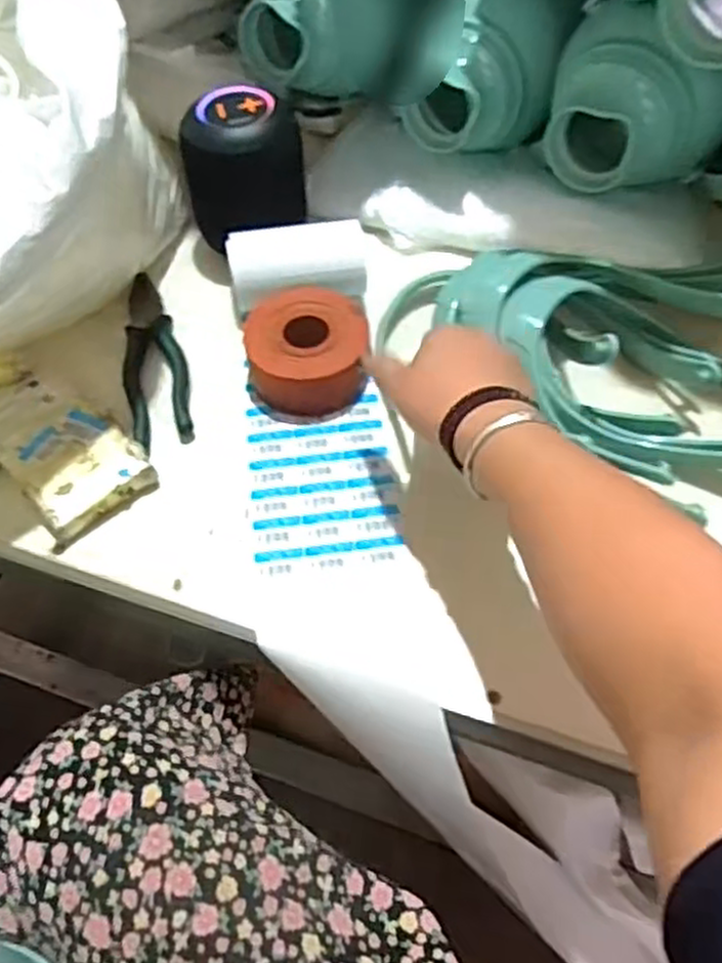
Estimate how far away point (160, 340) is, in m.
0.651
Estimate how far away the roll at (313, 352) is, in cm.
63.0
